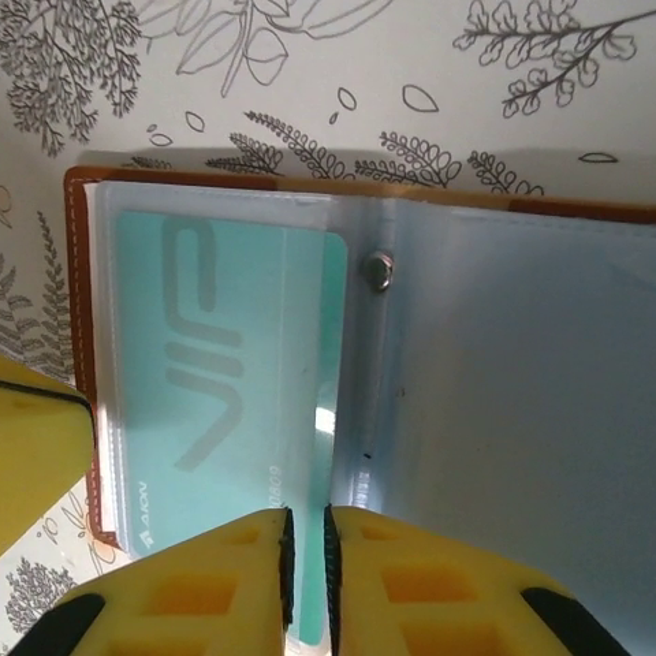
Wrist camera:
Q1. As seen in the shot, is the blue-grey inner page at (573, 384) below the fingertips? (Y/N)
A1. N

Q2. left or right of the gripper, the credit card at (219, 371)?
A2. left

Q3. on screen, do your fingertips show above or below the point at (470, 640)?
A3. above

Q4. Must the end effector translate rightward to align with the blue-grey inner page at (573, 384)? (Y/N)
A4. Y

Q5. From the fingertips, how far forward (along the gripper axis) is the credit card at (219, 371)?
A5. 1.0 in

